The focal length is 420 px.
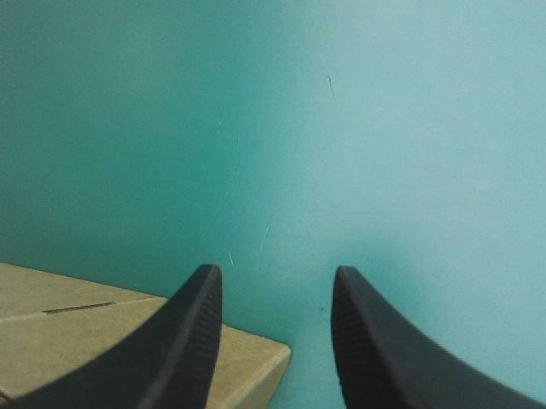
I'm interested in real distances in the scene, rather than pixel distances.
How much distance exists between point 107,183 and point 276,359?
0.656ft

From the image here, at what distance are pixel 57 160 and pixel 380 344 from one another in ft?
1.175

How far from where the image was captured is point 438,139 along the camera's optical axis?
11.81 inches

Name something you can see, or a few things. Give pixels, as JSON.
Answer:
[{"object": "box", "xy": [103, 342]}]

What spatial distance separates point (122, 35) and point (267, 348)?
0.289 meters

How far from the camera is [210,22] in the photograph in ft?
1.171

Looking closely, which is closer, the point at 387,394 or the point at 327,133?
the point at 387,394

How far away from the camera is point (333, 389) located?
287 millimetres

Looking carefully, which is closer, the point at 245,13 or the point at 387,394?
the point at 387,394

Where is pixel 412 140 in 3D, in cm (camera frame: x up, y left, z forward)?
(3.2, -10.1, 30.4)

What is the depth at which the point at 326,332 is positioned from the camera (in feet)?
0.968

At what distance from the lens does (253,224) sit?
32.0cm

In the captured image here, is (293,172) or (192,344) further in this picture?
(293,172)

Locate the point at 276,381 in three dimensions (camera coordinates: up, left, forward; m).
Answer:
(-0.130, -0.003, 0.280)

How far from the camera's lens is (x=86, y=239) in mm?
350

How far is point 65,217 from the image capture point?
357 millimetres

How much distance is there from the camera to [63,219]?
0.357 metres

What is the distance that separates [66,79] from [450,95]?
321mm
